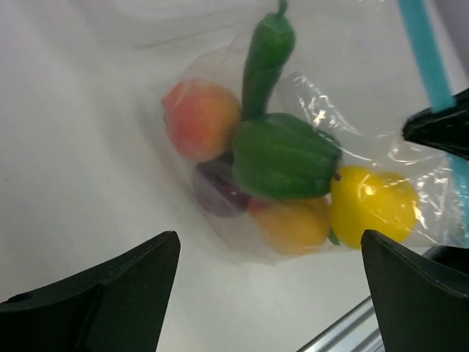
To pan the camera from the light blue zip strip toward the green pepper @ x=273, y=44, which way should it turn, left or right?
Left.

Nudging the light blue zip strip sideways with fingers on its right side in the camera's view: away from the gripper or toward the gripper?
Toward the gripper.

